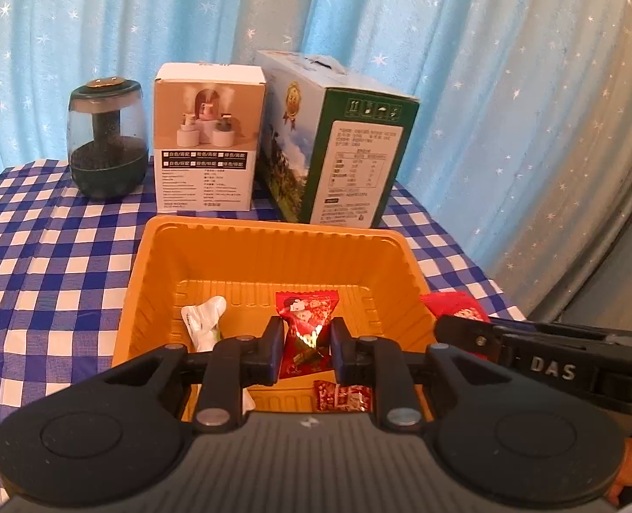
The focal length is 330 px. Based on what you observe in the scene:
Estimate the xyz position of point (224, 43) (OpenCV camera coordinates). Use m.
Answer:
(-0.195, -0.455, 0.567)

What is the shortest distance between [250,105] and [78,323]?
309mm

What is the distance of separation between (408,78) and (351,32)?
14.9 centimetres

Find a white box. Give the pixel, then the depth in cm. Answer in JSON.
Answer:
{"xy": [206, 143], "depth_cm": 36.6}

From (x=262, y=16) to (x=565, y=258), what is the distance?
119.7 centimetres

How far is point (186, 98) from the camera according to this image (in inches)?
12.65

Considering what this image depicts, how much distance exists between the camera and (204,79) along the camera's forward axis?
0.315m

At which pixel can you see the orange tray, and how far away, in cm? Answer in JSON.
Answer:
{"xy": [274, 248], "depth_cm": 32.8}

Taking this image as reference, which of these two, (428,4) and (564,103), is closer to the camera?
(428,4)

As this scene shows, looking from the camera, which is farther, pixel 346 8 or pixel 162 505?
pixel 346 8

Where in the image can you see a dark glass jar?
(108, 143)

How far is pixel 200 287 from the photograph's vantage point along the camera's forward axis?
325mm

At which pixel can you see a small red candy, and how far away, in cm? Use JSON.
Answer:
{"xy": [305, 317], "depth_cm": 14.8}

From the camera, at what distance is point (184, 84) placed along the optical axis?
0.309 m

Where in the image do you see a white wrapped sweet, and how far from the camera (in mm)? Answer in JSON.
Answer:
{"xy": [202, 317], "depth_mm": 272}

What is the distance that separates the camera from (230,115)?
350 millimetres

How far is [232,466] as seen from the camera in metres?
0.047

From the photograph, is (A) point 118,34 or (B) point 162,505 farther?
(A) point 118,34

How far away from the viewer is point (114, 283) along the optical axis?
303 mm

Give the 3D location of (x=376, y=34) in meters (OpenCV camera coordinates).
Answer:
(0.117, -0.420, 0.504)

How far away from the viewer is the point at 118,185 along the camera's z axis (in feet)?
1.267

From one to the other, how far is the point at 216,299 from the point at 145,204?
22.6cm

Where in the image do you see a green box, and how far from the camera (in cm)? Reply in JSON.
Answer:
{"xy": [339, 143], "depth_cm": 33.6}
